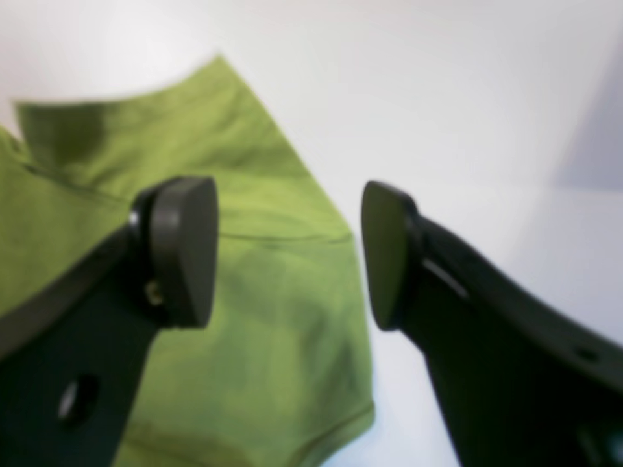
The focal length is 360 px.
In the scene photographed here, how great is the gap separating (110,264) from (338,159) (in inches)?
5.85

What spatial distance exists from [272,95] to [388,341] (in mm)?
153

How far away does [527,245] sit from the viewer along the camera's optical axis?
7.92 inches

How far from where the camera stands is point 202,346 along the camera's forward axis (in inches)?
7.71

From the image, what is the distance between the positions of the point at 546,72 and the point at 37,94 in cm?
29.0

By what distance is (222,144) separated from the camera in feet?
0.650

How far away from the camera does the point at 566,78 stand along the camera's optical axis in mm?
209

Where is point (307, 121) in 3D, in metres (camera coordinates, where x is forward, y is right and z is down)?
(0.201, -0.002, -0.063)

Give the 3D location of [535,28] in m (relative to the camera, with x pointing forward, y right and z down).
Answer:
(0.210, 0.127, -0.117)

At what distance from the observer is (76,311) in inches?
2.40

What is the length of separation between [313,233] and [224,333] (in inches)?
2.96

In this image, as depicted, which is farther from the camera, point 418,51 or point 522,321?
point 418,51

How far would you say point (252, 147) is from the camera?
0.653ft

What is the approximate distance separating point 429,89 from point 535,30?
0.070m

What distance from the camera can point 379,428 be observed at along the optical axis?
0.199 m

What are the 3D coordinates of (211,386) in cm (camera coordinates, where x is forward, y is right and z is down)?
(19.5, -5.6, 8.6)

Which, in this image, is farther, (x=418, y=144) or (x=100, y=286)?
(x=418, y=144)

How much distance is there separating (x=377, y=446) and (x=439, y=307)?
15.8cm

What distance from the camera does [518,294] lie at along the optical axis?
2.65 inches

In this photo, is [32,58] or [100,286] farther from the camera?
[32,58]

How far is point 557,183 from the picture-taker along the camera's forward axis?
20.4 cm
